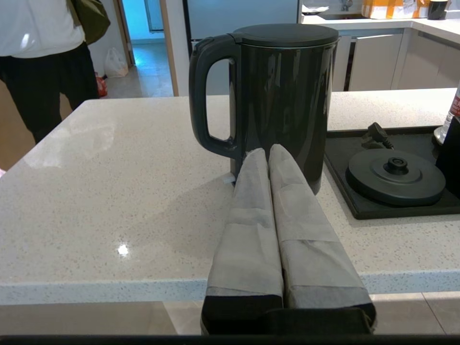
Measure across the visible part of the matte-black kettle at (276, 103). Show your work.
Actual span ≈ 17.3 cm
Endpoints: (189, 93), (328, 110)
Apparent span = √((328 - 189)² + (110 - 93)²) = 140 px
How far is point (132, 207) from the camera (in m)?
0.471
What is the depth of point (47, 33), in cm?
134.2
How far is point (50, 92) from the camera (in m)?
1.515
